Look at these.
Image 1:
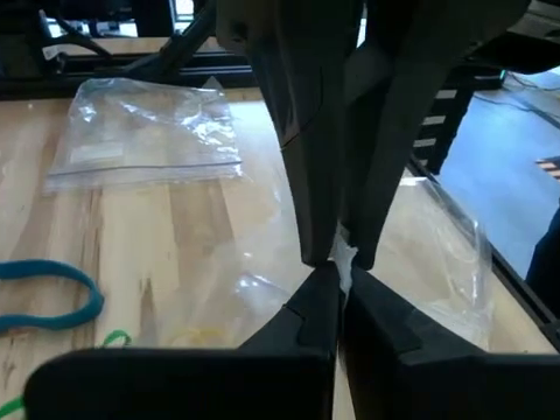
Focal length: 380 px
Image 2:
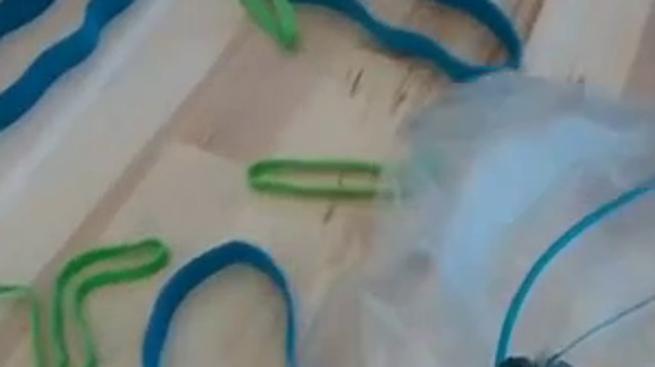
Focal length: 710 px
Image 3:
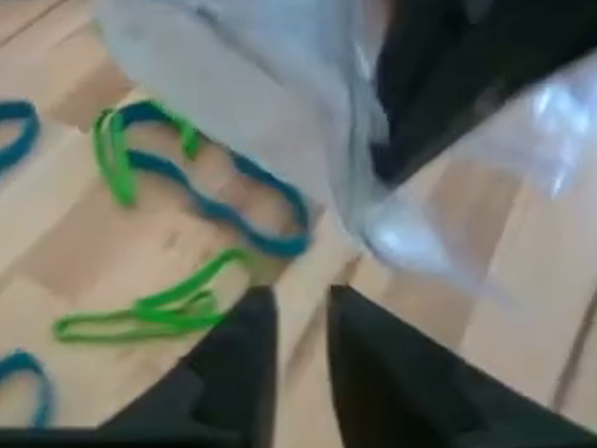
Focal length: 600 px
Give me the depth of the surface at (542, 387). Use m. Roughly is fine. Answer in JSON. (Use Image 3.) {"estimate_m": 0.30}
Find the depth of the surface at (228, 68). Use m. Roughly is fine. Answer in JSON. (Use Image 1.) {"estimate_m": 0.48}
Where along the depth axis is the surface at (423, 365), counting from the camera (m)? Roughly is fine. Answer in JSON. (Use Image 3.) {"estimate_m": 0.08}
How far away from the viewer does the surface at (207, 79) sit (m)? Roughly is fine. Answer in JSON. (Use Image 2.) {"estimate_m": 0.35}
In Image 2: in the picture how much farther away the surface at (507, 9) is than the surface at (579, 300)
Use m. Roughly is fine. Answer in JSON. {"estimate_m": 0.10}
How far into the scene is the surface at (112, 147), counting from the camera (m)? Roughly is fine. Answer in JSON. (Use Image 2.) {"estimate_m": 0.33}
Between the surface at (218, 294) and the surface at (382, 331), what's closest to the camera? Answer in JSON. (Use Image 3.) {"estimate": "surface at (382, 331)"}
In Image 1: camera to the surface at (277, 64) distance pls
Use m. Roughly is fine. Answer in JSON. {"estimate_m": 0.11}
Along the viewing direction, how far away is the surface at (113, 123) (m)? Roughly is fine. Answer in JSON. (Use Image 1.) {"estimate_m": 0.39}
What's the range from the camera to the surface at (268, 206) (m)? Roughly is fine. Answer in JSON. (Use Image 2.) {"estimate_m": 0.30}
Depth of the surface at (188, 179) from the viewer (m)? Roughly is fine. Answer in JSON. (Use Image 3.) {"estimate_m": 0.36}
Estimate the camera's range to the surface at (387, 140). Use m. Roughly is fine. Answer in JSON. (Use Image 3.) {"estimate_m": 0.15}
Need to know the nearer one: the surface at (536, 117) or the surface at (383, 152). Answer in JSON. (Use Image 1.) {"estimate": "surface at (383, 152)"}
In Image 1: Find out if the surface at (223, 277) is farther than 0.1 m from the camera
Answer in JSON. {"estimate": true}
